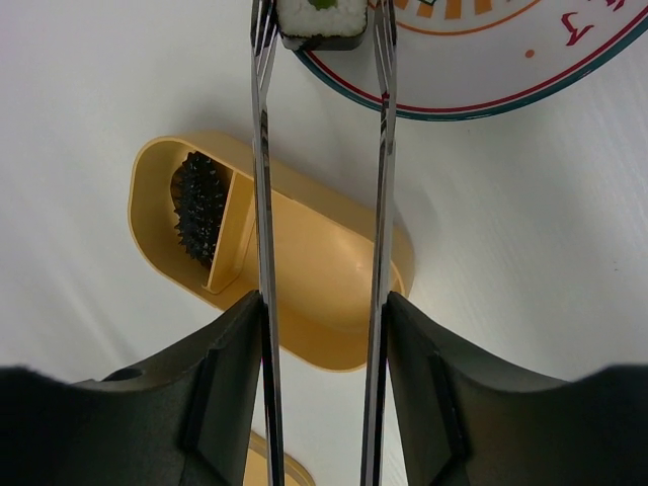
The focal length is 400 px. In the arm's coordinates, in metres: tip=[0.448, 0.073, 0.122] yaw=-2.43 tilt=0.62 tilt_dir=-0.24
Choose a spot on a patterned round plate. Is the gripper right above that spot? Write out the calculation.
Patterned round plate: pixel (476, 58)
Where the gripper would land: (379, 234)
Offset right in the picture ≈ 0.039 m
Offset up in the picture ≈ 0.087 m
Picture right, in the arm's axes = (cos(yaw), sin(yaw)) = (cos(-2.43), sin(-2.43)) = (-0.757, -0.653)
Picture up, in the arm's axes = (-sin(yaw), cos(yaw)) = (0.653, -0.757)
Move = offset right · picture right + offset up · picture up = 0.039 · (-0.757, -0.653) + 0.087 · (0.653, -0.757) = (0.027, -0.091) m
Goal = tip + move = (0.448, 0.073) + (0.027, -0.091) = (0.475, -0.018) m
Length of the move = √(0.027² + (-0.091)²) = 0.095 m
Lined up (within 0.02 m)? 0.095 ≥ 0.02, so no
